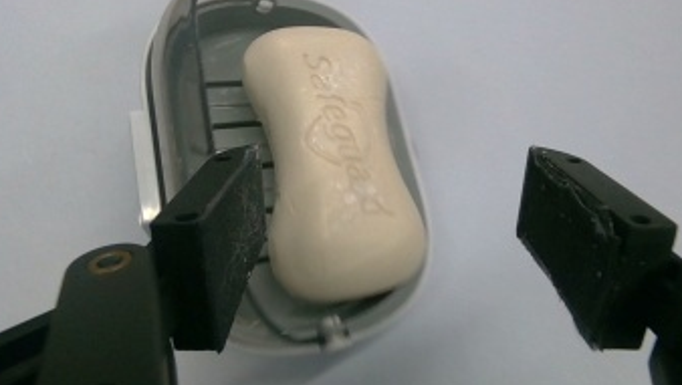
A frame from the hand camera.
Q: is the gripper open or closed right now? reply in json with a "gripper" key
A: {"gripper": "open"}
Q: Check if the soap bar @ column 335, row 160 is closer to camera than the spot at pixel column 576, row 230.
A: No
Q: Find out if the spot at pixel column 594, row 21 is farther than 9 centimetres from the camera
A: Yes
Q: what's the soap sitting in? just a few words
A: a grey soap dish
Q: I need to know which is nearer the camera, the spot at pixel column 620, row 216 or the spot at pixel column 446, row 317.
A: The spot at pixel column 620, row 216
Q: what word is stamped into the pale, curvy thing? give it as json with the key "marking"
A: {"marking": "safeguard"}
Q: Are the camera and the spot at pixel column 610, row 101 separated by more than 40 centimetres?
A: No
